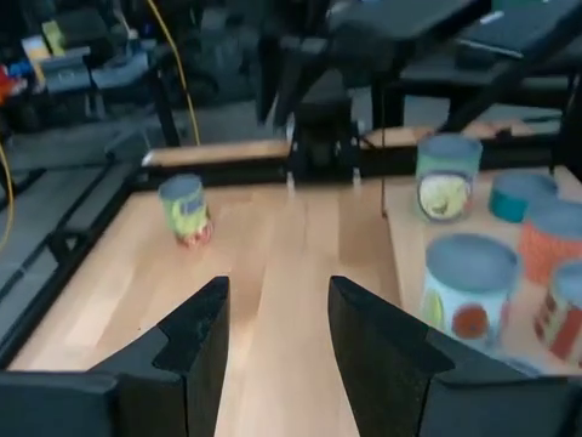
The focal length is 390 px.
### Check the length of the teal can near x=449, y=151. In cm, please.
10 cm.

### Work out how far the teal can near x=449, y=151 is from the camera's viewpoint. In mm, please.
It's roughly 425 mm from the lens.

